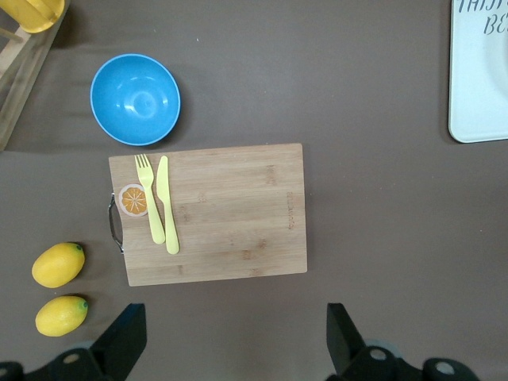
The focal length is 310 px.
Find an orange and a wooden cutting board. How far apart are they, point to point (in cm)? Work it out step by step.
Orange: pixel (132, 200), depth: about 52.7 cm
Wooden cutting board: pixel (239, 196), depth: about 53.4 cm
Difference across the image: about 18.2 cm
Depth difference = 53.4 - 52.7 = 0.7 cm
Total distance = sqrt(difference across the image^2 + depth difference^2) = sqrt(18.2^2 + 0.7^2) = 18.2 cm
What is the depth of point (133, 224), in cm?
53.5
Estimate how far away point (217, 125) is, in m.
0.528
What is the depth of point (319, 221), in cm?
56.6
